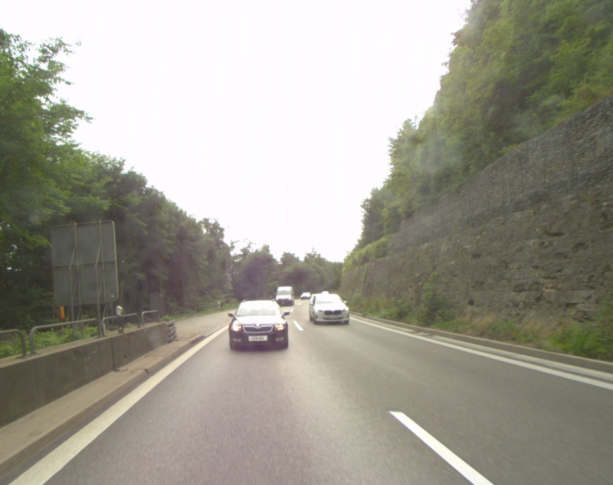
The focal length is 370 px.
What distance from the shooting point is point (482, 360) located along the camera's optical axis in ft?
30.6

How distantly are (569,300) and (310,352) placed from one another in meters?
6.39

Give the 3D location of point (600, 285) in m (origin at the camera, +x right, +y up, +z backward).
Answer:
(6.32, -1.05, -9.37)

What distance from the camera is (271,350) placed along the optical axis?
11081 mm

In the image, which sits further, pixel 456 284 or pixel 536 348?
pixel 456 284

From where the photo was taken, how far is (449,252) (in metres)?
17.1

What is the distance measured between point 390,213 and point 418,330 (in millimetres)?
16621

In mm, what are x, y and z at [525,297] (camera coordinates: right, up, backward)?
(6010, -1628, -11621)

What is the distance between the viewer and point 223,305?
6445 centimetres

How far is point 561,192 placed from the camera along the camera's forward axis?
491 inches

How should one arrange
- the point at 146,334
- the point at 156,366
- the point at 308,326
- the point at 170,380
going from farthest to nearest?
the point at 308,326, the point at 146,334, the point at 156,366, the point at 170,380

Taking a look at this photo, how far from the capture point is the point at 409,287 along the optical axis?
20486mm

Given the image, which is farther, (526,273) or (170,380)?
(526,273)

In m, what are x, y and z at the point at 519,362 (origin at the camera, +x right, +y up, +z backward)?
(4.76, -2.80, -9.18)

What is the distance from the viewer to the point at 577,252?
409 inches

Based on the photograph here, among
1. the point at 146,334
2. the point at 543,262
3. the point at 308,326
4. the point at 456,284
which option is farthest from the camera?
the point at 308,326

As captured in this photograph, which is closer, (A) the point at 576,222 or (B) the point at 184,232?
(A) the point at 576,222

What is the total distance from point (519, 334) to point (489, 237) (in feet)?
14.2

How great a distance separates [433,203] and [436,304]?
899 cm

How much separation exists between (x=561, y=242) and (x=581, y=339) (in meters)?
3.13

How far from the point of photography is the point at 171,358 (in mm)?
8978

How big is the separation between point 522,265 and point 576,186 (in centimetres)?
245

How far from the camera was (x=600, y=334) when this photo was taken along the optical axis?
842 cm
